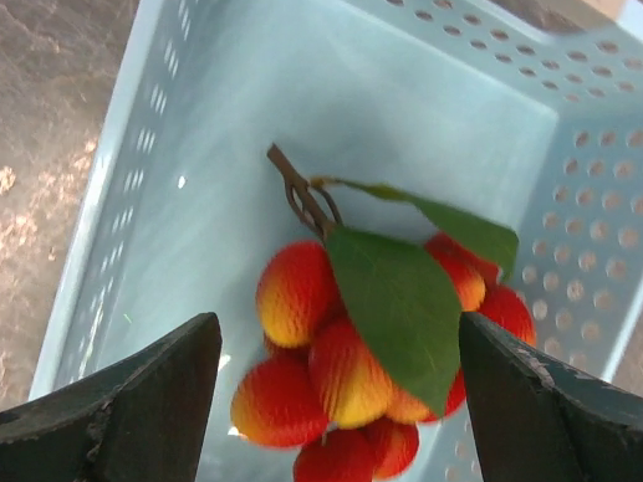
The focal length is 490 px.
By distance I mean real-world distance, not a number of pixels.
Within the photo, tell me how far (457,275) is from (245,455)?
0.469 ft

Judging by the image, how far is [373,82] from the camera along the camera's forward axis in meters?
0.230

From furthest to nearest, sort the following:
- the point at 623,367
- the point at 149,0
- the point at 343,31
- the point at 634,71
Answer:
1. the point at 623,367
2. the point at 343,31
3. the point at 634,71
4. the point at 149,0

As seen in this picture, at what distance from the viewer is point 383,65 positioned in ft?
0.752

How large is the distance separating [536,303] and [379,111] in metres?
0.129

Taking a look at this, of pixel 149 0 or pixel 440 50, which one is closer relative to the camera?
pixel 149 0

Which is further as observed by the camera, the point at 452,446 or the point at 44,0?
the point at 452,446

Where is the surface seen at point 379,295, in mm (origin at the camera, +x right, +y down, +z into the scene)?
(21, 19, 171)

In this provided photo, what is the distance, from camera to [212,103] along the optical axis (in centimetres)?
21.2

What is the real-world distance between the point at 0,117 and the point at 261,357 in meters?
0.149

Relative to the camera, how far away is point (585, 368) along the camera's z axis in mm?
218

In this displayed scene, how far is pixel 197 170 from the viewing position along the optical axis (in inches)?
8.50

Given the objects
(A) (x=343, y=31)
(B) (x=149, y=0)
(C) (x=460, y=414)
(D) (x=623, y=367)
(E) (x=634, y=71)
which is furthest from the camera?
(D) (x=623, y=367)

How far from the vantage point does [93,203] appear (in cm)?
13.6

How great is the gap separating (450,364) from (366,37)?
0.493ft

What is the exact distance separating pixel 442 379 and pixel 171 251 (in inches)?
5.05

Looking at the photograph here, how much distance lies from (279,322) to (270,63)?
11.4cm

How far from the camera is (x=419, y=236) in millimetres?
249

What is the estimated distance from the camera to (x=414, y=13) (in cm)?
20.6

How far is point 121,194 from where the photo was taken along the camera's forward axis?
15.9 cm

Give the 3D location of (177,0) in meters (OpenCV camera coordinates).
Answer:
(-0.045, -0.074, 0.155)

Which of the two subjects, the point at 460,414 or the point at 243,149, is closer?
the point at 243,149

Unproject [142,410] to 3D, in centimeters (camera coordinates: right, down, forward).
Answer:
(-3.4, 3.2, 9.2)
